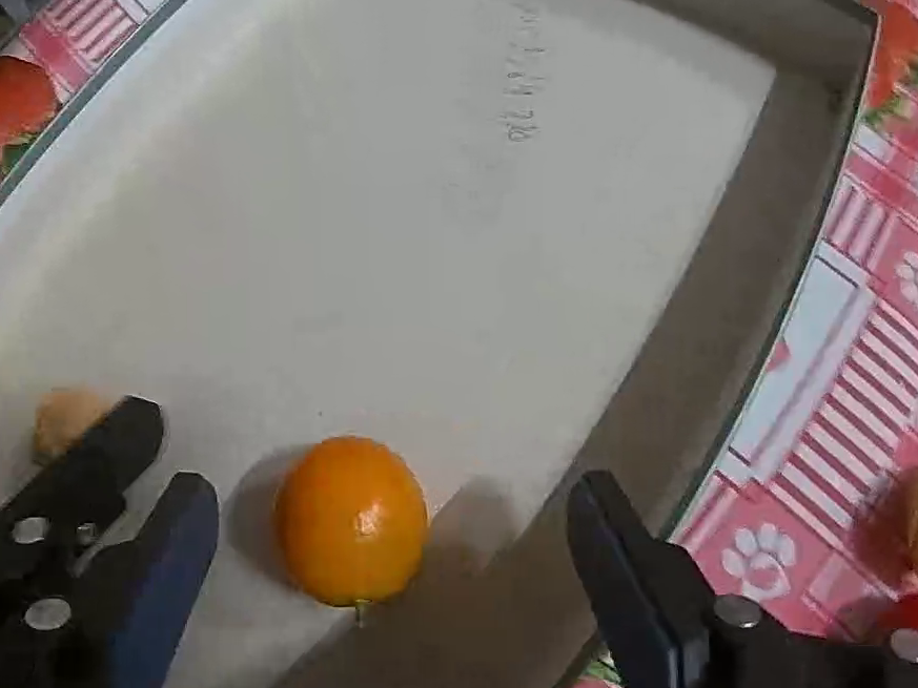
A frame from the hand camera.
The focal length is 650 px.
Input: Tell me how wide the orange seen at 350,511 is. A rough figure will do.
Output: Looks like 3 cm.
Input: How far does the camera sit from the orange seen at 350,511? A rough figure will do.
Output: 13 cm or so.
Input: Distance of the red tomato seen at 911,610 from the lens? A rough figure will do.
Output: 11 cm from the camera.
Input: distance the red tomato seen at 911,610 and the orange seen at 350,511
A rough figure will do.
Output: roughly 14 cm
